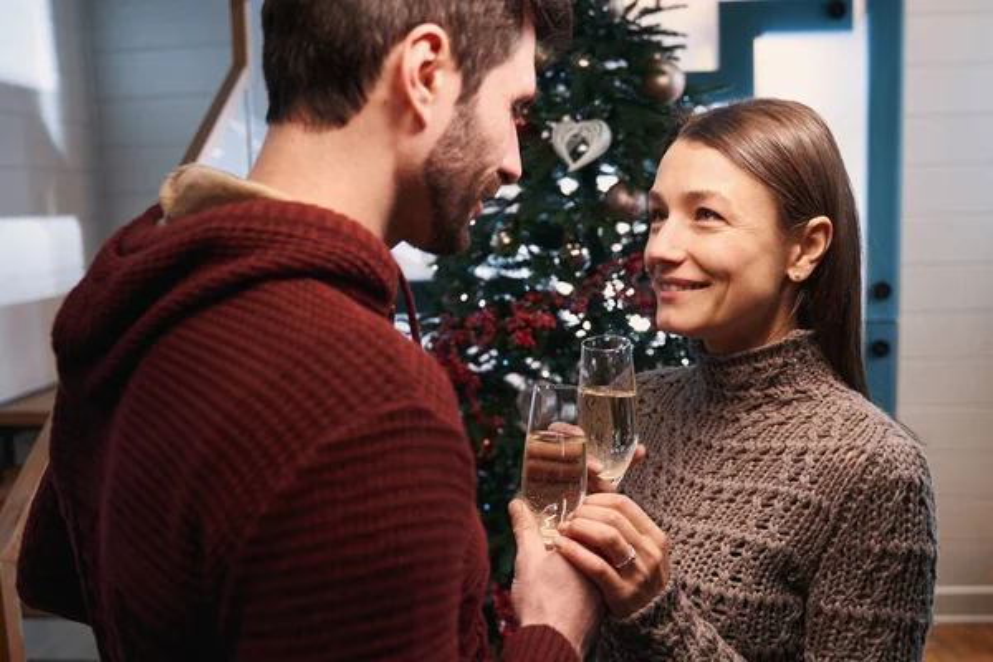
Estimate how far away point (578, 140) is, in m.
2.785
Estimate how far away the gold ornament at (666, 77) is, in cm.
289.5
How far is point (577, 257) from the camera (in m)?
2.869
